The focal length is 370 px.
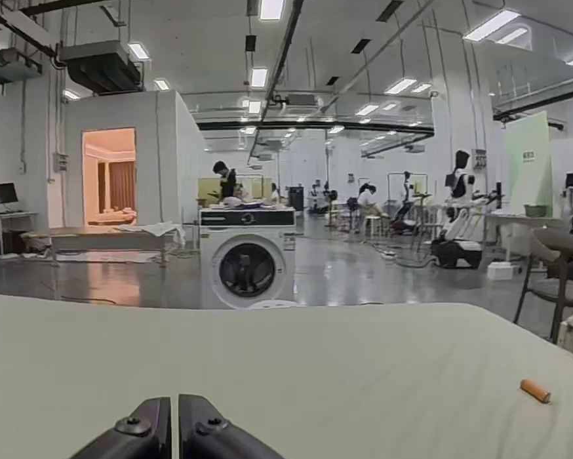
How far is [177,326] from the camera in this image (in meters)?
0.960

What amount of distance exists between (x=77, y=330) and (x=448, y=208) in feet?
16.911

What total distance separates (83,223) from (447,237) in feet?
21.127

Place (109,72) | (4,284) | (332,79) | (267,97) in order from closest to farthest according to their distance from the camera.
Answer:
(4,284), (109,72), (267,97), (332,79)

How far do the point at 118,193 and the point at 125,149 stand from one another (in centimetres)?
94.9

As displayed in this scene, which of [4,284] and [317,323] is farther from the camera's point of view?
[4,284]

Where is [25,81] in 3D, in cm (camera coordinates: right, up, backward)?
(-479.3, 295.7, -550.3)

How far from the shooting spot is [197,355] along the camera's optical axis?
78.6cm

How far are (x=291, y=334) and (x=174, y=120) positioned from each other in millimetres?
6724

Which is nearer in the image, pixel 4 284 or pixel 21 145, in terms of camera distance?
pixel 4 284

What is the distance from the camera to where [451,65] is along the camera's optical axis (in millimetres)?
6771

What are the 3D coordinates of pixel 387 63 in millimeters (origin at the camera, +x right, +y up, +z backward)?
(2720, 4093, -8785)

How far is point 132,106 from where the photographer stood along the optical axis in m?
6.643

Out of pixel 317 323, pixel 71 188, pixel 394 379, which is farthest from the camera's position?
pixel 71 188

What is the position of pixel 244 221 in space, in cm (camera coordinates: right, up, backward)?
(-25.3, 5.0, -224.4)

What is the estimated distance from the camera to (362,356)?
0.819m

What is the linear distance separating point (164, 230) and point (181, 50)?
805.2 cm

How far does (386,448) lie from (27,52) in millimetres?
7625

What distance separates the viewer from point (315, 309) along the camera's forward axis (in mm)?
1180

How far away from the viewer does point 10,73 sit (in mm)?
4876

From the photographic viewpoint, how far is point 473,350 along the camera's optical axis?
830mm

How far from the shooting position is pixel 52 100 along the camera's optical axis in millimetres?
5777

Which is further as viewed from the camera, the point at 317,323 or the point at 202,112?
the point at 202,112
